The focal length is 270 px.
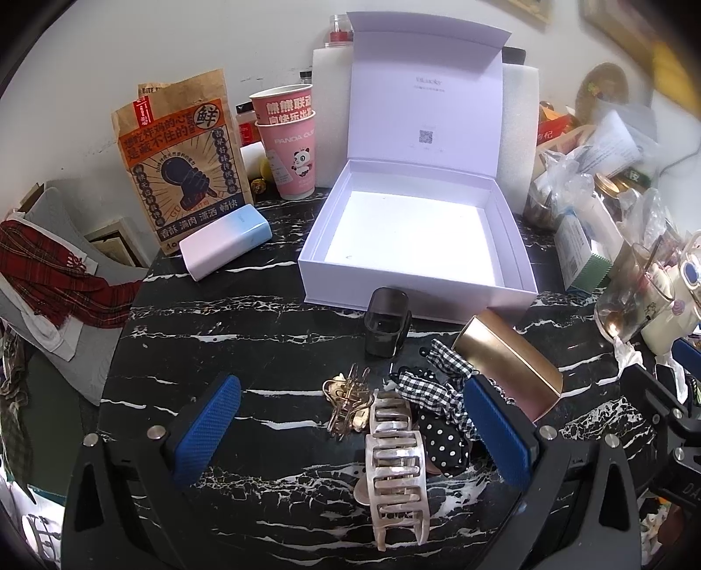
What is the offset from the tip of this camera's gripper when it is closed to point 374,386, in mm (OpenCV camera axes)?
(22, 42, 92)

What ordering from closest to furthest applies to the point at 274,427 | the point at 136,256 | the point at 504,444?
the point at 504,444, the point at 274,427, the point at 136,256

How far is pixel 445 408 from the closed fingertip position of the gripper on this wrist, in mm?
73

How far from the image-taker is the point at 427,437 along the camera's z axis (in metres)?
0.154

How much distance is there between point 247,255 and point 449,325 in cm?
25.8

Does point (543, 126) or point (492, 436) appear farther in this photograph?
point (543, 126)

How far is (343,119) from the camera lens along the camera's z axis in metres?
0.341

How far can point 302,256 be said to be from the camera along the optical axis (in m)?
0.244

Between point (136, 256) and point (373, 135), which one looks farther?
point (136, 256)

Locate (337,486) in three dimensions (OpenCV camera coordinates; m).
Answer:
(-0.009, 0.146, 0.169)

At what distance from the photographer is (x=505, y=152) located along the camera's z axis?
0.308 meters

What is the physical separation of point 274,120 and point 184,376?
327 millimetres

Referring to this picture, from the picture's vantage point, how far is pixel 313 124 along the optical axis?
1.070 ft

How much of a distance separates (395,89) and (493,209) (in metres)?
0.225

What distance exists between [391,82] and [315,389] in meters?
0.405

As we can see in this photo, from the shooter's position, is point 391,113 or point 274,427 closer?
point 274,427

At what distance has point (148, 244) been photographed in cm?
76.0

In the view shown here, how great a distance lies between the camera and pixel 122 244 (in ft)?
2.266

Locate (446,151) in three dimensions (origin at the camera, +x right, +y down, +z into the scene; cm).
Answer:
(14.1, -20.9, 32.9)

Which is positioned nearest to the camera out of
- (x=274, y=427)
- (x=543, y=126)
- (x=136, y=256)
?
(x=274, y=427)

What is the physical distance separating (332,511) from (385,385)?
11.7cm

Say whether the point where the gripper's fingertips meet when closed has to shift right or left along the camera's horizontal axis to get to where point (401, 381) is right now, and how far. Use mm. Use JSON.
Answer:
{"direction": "right", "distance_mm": 35}

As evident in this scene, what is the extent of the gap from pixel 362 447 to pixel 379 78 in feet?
1.471

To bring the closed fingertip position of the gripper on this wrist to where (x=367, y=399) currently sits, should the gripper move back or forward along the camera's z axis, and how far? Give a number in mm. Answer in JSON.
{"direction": "forward", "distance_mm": 60}

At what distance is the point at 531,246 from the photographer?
1.071 ft

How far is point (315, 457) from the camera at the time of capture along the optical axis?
185 mm

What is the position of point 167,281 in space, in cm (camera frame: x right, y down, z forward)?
(-25.3, -2.1, 31.2)
